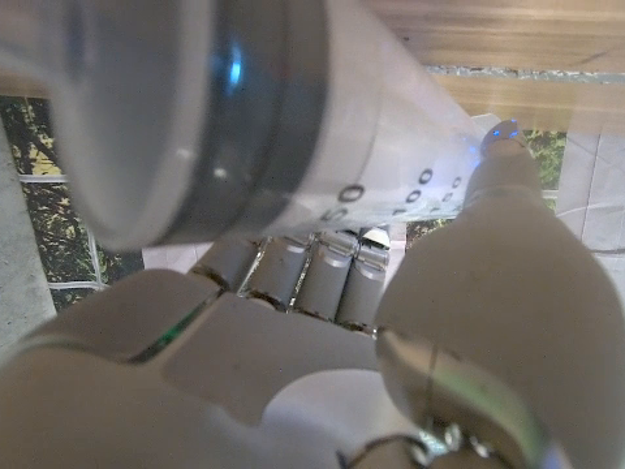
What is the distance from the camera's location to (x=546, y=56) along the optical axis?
0.148m

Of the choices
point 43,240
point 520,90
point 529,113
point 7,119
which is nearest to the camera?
point 520,90

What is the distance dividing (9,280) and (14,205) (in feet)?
0.428

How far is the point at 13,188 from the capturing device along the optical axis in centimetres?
61.9

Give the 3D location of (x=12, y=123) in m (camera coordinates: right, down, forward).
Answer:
(-0.512, -0.177, 0.587)

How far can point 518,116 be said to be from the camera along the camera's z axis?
1.024 feet

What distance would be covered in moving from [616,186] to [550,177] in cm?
9.9

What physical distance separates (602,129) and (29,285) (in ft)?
3.311

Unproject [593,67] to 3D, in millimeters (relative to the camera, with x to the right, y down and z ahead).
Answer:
(166, -91, 154)

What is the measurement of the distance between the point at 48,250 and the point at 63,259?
3.1 centimetres

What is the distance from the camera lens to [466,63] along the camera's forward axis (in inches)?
6.77

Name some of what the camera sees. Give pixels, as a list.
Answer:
- syringe (307, 124)

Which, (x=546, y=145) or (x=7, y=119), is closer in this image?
(x=546, y=145)

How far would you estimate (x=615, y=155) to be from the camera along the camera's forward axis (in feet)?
1.259

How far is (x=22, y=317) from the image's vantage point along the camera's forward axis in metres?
0.641

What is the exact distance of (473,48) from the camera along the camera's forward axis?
0.493 ft

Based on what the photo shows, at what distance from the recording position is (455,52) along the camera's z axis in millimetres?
159

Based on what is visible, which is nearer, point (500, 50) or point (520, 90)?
point (500, 50)
